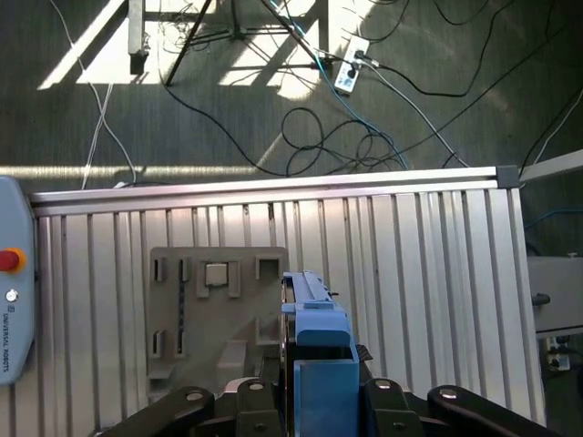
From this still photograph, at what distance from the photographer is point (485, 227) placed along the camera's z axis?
59.5 centimetres

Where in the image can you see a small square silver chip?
(215, 275)

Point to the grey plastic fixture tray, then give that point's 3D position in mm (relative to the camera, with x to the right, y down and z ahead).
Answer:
[219, 300], at (-106, 118, 546)

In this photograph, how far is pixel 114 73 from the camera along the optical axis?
55.83 inches

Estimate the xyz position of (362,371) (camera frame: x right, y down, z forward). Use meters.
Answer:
(0.026, 0.054, 0.131)

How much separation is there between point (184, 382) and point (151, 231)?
23.3 centimetres

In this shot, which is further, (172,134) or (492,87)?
(492,87)

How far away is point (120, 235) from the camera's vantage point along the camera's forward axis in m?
0.555

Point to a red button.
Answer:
(8, 260)

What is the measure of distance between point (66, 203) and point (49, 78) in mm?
1170

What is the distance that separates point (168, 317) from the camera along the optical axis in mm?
540

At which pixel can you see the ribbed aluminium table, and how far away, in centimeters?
(428,273), 58.3 centimeters

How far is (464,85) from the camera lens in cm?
151.6

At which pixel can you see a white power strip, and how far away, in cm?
(346,76), 146.1 cm

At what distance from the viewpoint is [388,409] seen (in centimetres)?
10.1

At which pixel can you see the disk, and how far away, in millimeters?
(322, 354), 128 millimeters

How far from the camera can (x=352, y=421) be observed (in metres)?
0.117

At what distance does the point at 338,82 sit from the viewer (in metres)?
1.461

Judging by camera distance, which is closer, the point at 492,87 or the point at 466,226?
the point at 466,226

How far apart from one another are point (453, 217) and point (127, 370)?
567 millimetres

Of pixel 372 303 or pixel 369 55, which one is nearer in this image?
pixel 372 303

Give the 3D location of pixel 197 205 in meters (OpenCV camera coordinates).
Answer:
(-0.144, -0.027, 0.566)

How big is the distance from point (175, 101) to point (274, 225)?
42.09 inches
